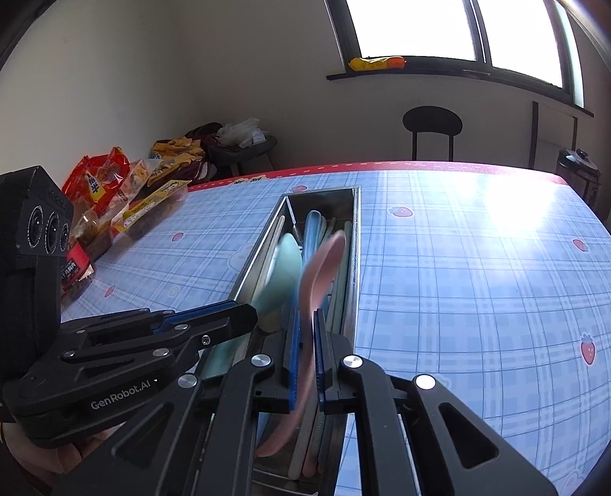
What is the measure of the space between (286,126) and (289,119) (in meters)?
0.04

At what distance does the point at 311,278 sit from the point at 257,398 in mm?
75

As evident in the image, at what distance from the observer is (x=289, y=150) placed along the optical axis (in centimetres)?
117.2

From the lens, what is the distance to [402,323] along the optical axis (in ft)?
0.54

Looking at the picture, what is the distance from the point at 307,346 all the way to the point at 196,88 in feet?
4.87

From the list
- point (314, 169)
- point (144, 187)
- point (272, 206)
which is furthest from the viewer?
point (144, 187)

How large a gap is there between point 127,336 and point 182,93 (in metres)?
1.38

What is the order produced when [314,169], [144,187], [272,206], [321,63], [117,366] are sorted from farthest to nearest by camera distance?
[321,63] → [144,187] → [314,169] → [272,206] → [117,366]

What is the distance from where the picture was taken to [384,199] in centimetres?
30.5

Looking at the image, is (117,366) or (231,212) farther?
(231,212)

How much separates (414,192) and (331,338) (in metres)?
0.28

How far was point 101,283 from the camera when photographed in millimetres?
326

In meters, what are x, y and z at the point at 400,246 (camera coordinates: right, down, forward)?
(0.096, -0.002, 0.230)

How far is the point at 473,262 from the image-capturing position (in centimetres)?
18.7

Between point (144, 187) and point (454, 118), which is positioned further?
point (144, 187)

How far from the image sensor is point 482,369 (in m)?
0.11

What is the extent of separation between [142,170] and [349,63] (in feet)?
3.27

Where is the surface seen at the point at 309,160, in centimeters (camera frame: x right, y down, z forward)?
(1.9, -45.4, 117.9)

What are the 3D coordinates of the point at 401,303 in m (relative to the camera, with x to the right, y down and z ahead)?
(0.078, 0.044, 0.179)

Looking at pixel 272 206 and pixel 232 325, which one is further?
pixel 272 206

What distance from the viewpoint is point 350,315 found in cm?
13.6

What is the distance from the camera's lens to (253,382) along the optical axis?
0.223 ft

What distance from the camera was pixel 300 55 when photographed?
0.84m
